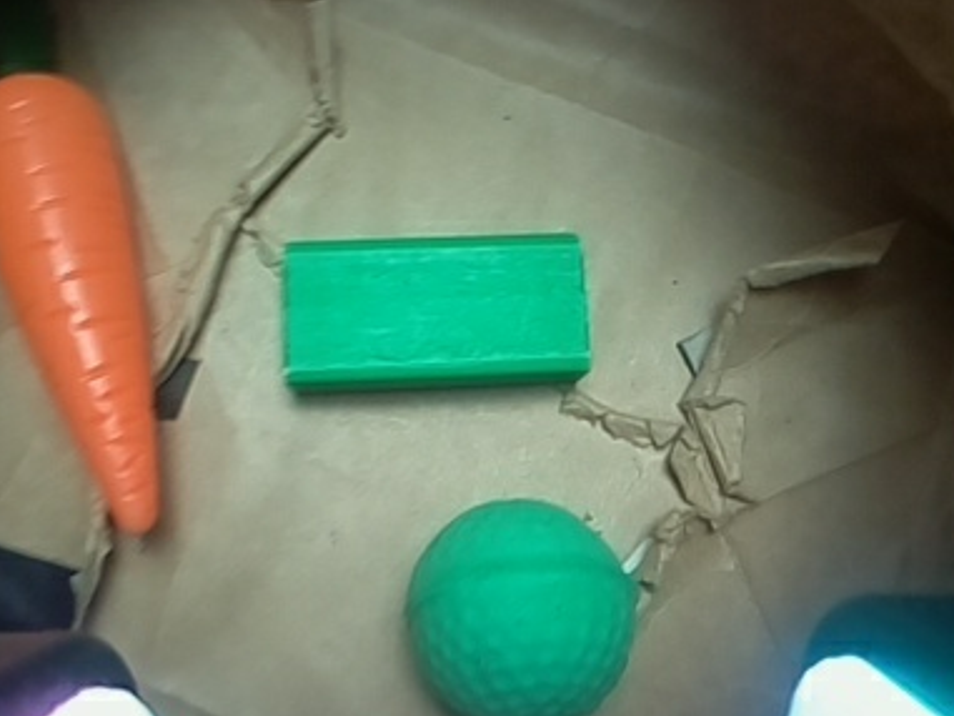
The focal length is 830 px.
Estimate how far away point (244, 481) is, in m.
0.171
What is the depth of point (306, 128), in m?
0.185
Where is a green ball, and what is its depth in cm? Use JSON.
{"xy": [524, 604], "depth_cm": 13.7}
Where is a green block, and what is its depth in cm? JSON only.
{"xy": [384, 311], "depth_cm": 16.5}
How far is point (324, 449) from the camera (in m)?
0.173
